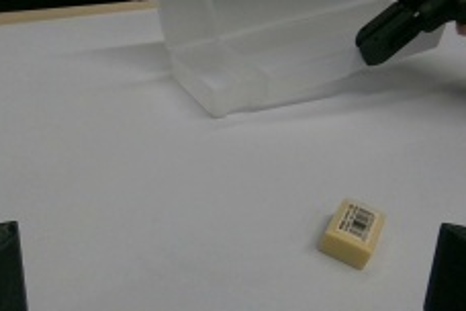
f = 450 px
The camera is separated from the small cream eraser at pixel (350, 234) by 0.209 m.
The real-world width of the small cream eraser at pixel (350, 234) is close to 0.023 m.
